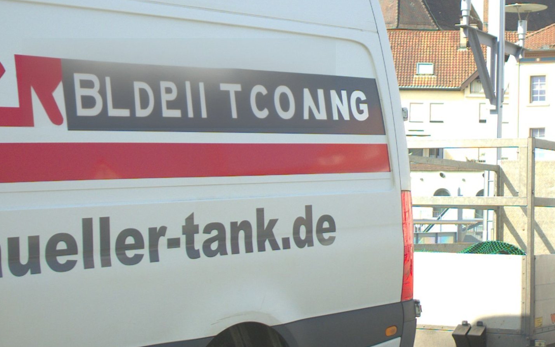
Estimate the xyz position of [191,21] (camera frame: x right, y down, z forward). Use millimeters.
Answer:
(-367, -641, 5653)

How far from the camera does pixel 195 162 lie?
558 centimetres

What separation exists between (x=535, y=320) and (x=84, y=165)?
4.26m

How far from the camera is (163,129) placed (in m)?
5.45

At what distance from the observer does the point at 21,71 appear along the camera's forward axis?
4.94 meters

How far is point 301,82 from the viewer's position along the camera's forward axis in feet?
20.5

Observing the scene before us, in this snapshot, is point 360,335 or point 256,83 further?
point 360,335

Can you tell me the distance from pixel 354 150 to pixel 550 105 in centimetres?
6886

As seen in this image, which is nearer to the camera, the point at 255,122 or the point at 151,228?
the point at 151,228

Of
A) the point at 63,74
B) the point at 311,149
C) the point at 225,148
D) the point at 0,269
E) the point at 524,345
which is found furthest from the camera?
the point at 524,345

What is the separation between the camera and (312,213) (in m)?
6.19

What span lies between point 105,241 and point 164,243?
0.33 metres

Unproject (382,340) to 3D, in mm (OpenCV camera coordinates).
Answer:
(518, 819, 6537)

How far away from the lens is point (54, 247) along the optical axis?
16.3 ft

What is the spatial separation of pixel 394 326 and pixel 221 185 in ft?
4.78

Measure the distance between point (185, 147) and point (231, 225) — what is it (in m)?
0.40

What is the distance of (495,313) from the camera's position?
859cm

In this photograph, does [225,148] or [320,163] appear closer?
[225,148]

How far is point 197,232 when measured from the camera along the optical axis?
18.2 feet

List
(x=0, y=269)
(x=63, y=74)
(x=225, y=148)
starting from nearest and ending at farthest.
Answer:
1. (x=0, y=269)
2. (x=63, y=74)
3. (x=225, y=148)

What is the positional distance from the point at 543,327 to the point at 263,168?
3.21 meters

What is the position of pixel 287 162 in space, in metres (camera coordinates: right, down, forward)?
(0.05, -0.05, 6.08)

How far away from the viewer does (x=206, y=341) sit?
5.56 meters
